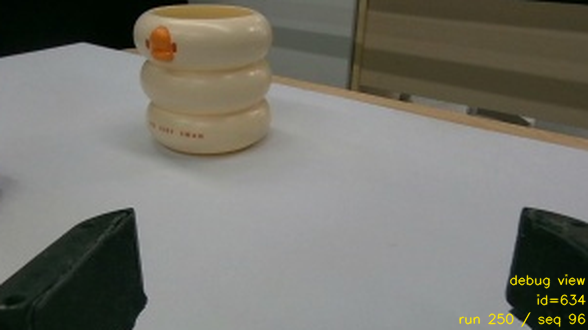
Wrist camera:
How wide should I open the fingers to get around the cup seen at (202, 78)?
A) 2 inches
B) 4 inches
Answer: B) 4 inches
